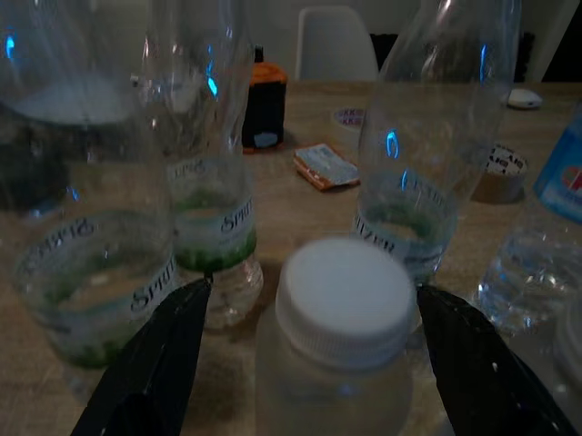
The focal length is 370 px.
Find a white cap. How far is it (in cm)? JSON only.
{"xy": [346, 297], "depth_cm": 9.5}
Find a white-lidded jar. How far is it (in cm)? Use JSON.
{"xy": [334, 377], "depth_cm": 9.5}
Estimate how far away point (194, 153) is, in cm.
18.4
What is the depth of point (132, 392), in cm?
6.5
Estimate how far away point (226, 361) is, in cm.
25.1
